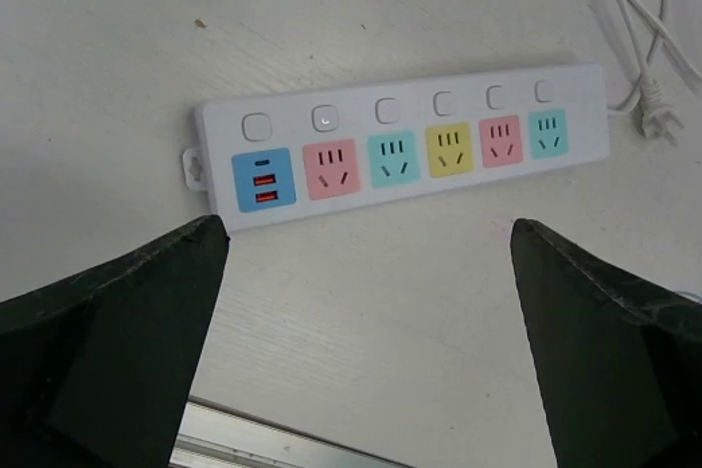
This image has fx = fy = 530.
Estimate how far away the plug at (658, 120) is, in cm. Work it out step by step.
Physical size ≈ 5.4 cm
Endpoints: (641, 91), (673, 145)
Size in pixels = √((673 − 641)² + (145 − 91)²) = 63 px
Depth = focal length × physical size / size in pixels = 530 × 5.4 / 63 = 45.4 cm
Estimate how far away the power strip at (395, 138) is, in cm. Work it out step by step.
Physical size ≈ 7.4 cm
Endpoints: (389, 84), (403, 197)
Size in pixels = √((403 − 389)² + (197 − 84)²) = 114 px
Depth = focal length × physical size / size in pixels = 530 × 7.4 / 114 = 34.4 cm
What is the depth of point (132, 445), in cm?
9.9
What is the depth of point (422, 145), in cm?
34.9
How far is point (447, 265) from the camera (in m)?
0.396
